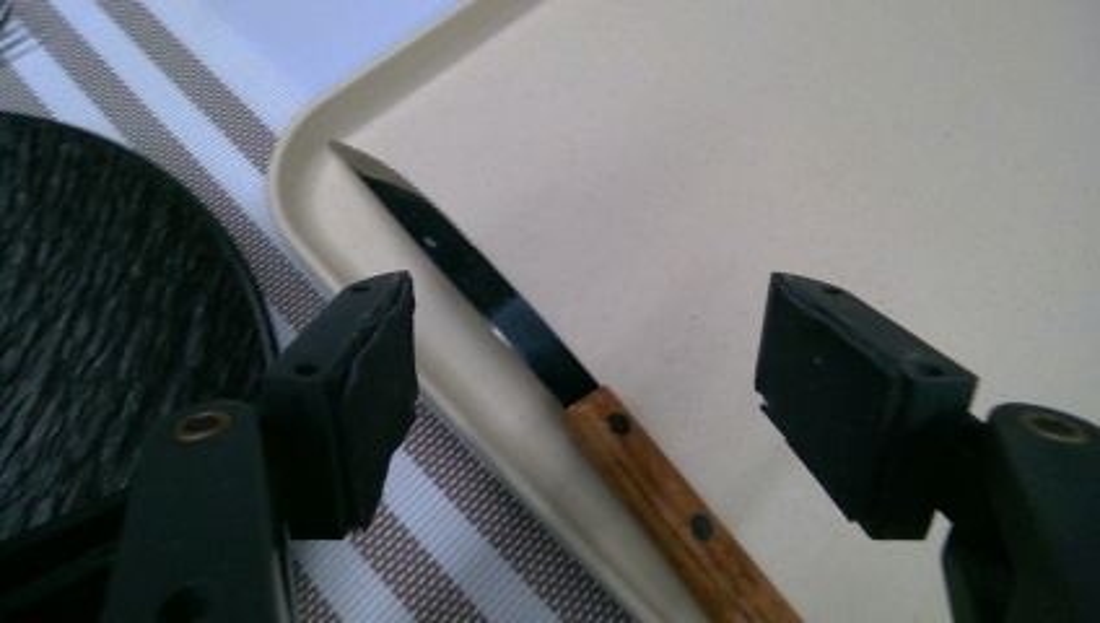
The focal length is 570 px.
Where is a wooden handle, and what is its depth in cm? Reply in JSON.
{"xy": [727, 582], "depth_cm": 11.5}
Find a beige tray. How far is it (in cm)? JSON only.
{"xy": [665, 149], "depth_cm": 17.2}
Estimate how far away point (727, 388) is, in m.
0.144
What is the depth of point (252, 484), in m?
0.058
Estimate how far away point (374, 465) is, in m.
0.080
